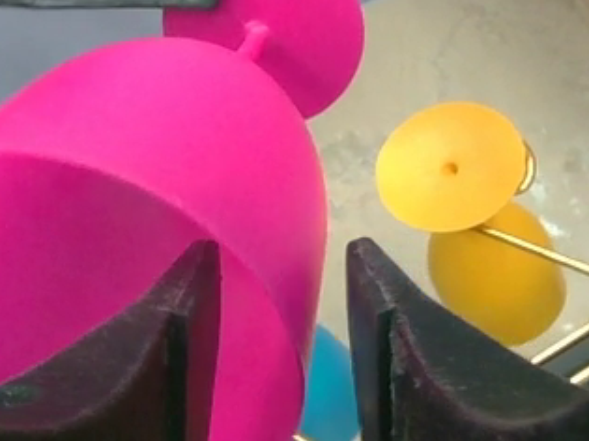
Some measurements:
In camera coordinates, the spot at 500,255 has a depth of 416 millimetres.
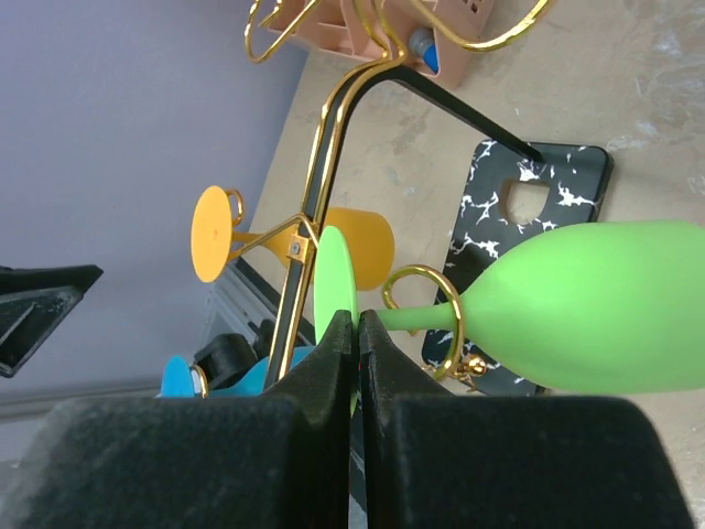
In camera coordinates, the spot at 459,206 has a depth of 510 millimetres.
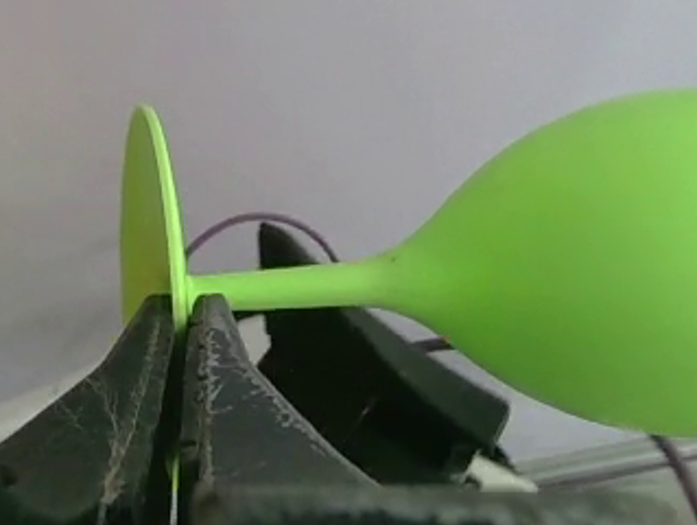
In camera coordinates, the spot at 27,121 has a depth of 821 millimetres.
